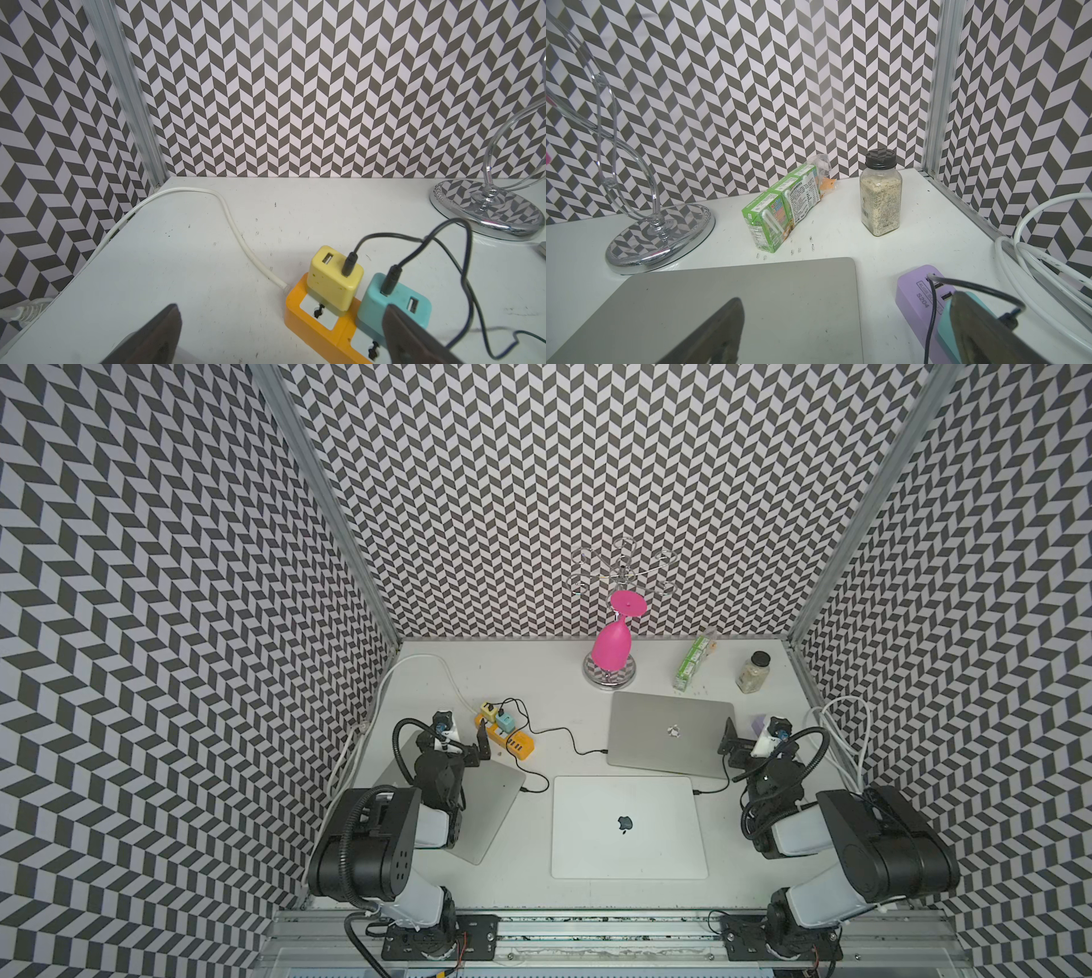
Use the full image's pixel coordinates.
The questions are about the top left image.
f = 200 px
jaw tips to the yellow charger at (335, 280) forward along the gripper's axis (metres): 0.06
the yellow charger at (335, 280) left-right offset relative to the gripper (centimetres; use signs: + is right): 6
